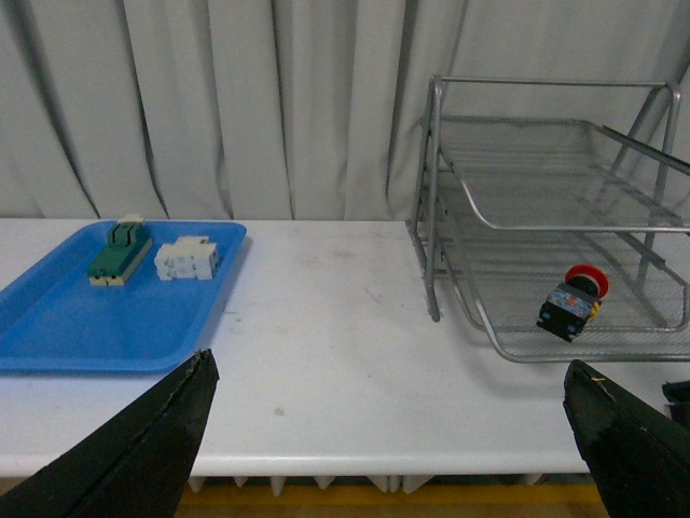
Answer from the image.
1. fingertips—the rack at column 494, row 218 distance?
13.6 inches
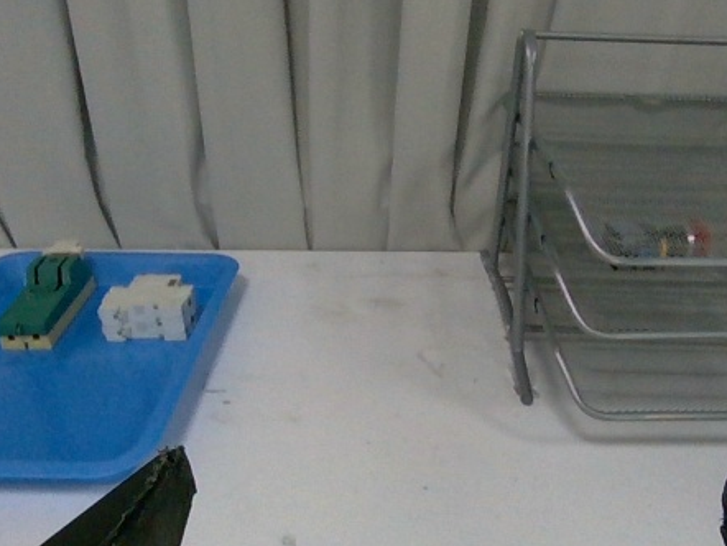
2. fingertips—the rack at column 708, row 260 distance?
14.3 inches
